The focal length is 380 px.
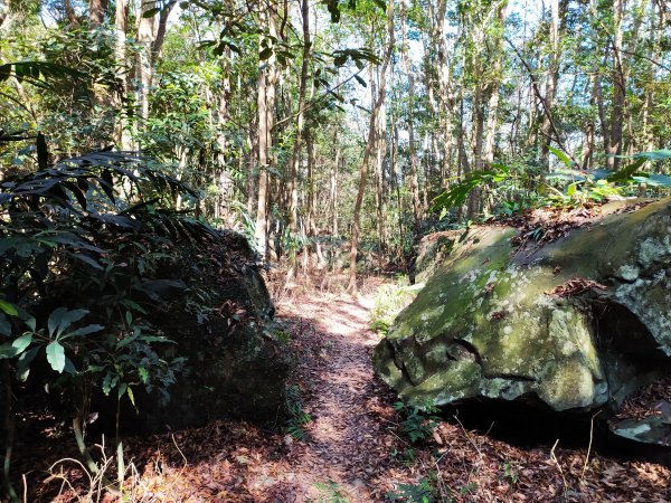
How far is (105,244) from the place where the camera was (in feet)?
7.93

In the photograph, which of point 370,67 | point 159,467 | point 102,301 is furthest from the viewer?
point 370,67

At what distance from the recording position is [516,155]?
15594 mm

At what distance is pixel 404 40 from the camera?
52.6ft

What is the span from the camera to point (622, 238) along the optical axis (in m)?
4.13

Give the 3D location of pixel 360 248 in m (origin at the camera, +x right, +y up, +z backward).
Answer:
(1.48, 0.16, -22.61)

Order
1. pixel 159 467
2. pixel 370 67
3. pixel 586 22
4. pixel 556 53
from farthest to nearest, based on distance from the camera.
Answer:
pixel 370 67, pixel 586 22, pixel 556 53, pixel 159 467

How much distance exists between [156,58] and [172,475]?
6966 millimetres

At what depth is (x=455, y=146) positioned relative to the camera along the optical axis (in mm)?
23281

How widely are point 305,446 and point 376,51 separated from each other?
14.4m

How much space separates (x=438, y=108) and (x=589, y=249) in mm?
15091

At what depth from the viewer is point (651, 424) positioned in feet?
11.7

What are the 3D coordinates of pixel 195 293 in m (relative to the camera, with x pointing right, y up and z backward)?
(-1.27, -0.38, -3.48)

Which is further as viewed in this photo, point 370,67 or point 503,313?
point 370,67

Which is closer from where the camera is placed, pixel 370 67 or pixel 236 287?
pixel 236 287

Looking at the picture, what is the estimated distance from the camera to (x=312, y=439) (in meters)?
4.16

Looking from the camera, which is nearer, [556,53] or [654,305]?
[654,305]

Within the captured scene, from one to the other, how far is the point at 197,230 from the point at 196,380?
181 centimetres

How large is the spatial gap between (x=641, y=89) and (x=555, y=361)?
1691 centimetres

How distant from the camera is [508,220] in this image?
5852 millimetres

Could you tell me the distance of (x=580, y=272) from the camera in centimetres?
419

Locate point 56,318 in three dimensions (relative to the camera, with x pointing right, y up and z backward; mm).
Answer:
(-1305, -311, -1796)

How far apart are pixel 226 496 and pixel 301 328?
474 cm
